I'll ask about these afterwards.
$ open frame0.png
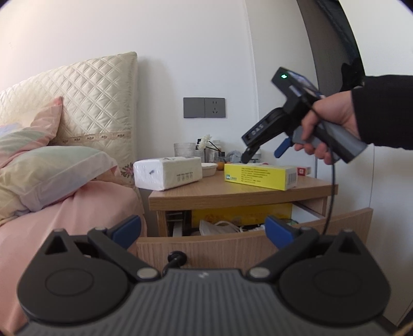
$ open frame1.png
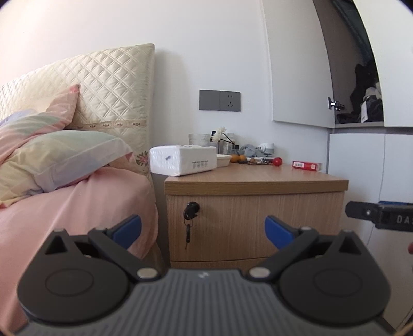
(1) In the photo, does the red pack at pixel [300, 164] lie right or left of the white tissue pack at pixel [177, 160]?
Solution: right
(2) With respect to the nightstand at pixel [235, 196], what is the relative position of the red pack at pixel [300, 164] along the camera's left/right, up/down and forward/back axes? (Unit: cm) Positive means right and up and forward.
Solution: 22.5, 6.4, 17.5
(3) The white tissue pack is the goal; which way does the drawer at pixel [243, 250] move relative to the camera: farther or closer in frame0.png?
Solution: farther
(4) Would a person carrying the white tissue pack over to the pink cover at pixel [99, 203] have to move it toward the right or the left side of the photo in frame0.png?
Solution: left
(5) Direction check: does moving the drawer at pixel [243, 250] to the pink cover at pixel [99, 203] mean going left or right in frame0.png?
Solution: left
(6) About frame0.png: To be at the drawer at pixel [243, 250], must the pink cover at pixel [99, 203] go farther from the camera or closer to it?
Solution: closer
